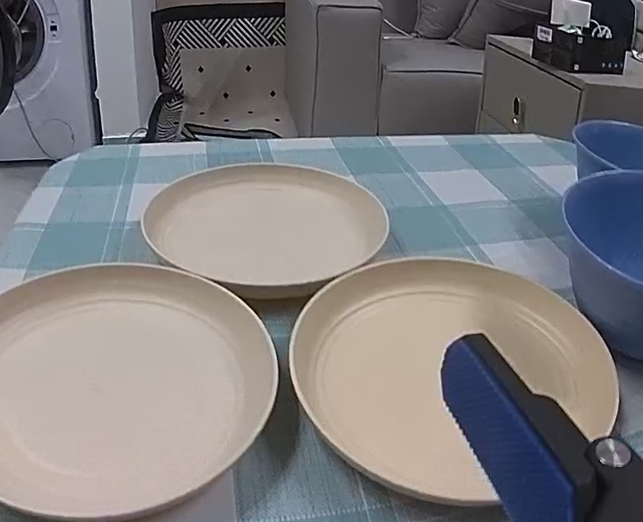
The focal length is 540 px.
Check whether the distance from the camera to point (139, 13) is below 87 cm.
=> No
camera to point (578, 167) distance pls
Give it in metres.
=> 0.466 m
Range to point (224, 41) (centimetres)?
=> 198.0 cm
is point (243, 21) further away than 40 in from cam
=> Yes
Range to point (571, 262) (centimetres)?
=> 32.7 cm
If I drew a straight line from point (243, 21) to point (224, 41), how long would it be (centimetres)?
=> 11.2 cm
